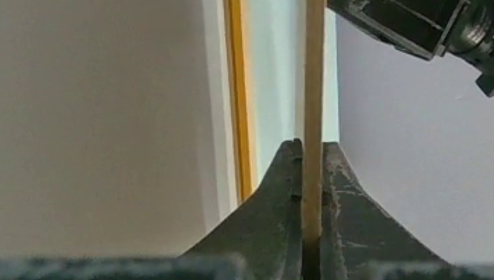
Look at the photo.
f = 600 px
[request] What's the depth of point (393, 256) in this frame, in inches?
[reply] Roughly 3.2 inches from the viewpoint.
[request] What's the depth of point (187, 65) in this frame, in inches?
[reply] Roughly 15.2 inches from the viewpoint.
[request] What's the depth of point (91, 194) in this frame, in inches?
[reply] Roughly 11.8 inches from the viewpoint.
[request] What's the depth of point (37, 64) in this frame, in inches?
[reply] Roughly 10.0 inches from the viewpoint.
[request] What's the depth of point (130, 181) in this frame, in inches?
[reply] Roughly 13.2 inches from the viewpoint.
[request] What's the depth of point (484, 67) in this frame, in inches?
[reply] Roughly 20.1 inches from the viewpoint.
